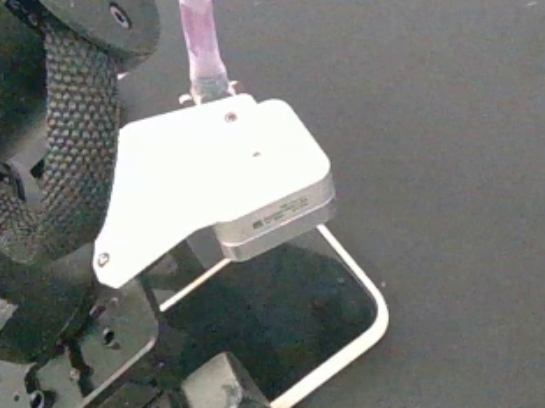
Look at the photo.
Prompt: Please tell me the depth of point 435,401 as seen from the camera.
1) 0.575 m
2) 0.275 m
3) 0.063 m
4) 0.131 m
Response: 2)

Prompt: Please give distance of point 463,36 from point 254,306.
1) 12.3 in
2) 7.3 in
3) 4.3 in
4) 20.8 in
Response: 2)

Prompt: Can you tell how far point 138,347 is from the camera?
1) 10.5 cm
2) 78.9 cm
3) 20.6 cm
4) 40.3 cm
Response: 3)

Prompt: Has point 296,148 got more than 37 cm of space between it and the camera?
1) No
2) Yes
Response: 1)

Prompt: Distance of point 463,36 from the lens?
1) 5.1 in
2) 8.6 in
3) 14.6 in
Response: 3)

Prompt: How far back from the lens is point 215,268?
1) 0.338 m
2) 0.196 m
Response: 1)

